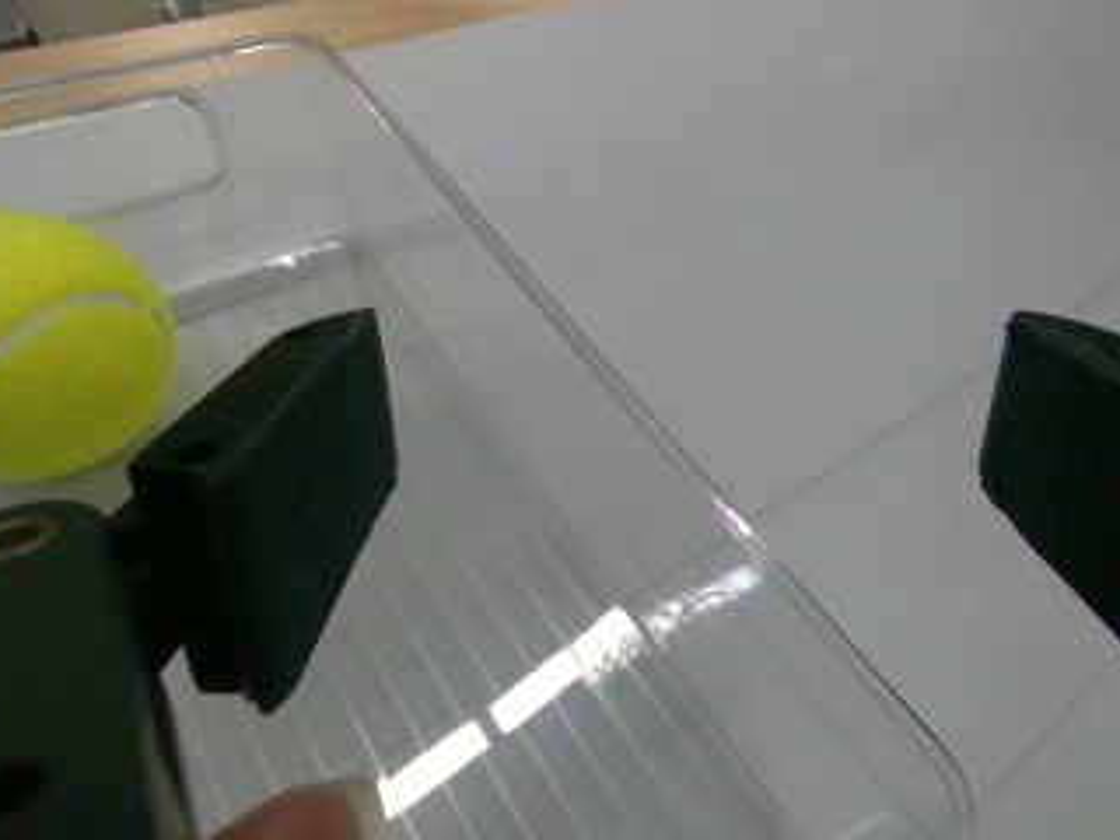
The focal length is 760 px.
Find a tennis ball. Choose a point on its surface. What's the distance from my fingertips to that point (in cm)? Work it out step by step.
Where the fingertips would meet: pixel (674, 387), depth ≈ 10.8 cm
Tennis ball: pixel (36, 320), depth ≈ 16.7 cm
Forward = object depth − fingertip depth = 16.7 − 10.8 = 5.9 cm
Right of the fingertips ≈ -13.9 cm
Down from the fingertips ≈ -1.8 cm
Distance = √(forward² + right² + down²) = √(5.9² + (-13.9)² + (-1.8)²) = 15.2 cm
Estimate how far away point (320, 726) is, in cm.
17.6
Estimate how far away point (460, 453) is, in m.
0.228
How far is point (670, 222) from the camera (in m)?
0.309
